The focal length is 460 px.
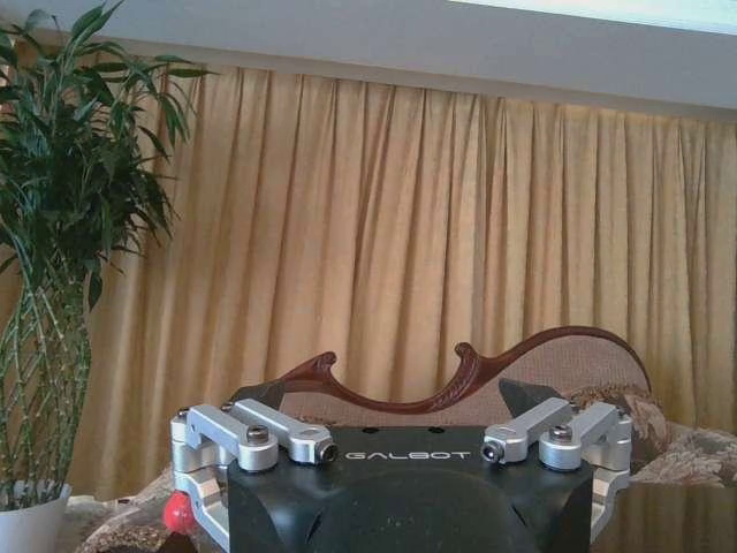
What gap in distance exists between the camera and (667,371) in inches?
98.20

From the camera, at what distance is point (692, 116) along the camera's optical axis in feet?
8.663

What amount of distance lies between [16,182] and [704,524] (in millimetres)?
1959

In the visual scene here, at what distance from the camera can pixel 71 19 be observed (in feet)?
6.574

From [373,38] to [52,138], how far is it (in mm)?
1329

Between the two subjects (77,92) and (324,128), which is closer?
(77,92)

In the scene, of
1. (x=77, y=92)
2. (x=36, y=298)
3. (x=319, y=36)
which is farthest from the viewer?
(x=319, y=36)

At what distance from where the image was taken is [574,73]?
6.999 ft

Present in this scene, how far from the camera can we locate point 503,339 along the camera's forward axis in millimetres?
2434

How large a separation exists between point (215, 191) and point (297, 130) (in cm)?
54.5

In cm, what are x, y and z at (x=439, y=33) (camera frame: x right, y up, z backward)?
(29.0, 106.0, -191.7)

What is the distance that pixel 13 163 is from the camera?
1.515 meters

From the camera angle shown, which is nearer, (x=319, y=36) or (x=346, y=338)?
(x=319, y=36)

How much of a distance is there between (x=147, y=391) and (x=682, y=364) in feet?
9.196

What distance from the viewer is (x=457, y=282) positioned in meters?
2.401

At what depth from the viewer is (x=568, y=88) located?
2267 mm

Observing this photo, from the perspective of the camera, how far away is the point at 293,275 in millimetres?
2378

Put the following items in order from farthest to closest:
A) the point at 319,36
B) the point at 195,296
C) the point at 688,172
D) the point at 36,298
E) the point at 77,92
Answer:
the point at 688,172 → the point at 195,296 → the point at 319,36 → the point at 77,92 → the point at 36,298

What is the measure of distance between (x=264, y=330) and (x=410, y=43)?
152.7 centimetres

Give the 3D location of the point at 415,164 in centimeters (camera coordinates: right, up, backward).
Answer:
(24.1, 65.0, -248.0)

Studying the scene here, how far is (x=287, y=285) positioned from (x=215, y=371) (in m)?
0.569

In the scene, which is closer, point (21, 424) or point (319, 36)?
point (21, 424)

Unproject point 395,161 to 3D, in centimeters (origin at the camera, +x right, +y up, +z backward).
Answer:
(13.4, 66.2, -247.8)
